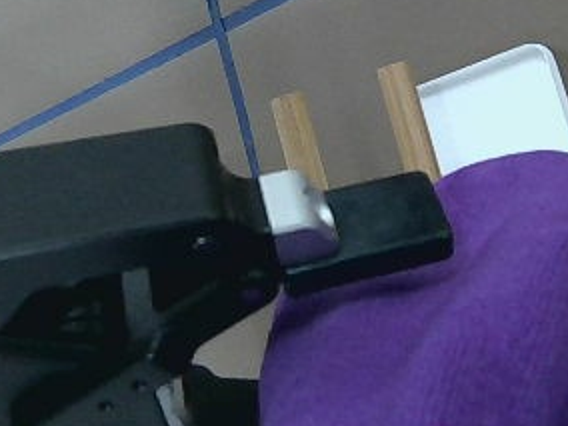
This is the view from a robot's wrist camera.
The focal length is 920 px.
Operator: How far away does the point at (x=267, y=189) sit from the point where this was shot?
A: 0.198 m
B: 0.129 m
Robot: A
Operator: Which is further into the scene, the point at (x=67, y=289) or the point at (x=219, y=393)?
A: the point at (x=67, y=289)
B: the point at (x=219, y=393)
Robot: B
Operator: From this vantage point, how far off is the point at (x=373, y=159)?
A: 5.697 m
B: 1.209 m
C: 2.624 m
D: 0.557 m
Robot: D
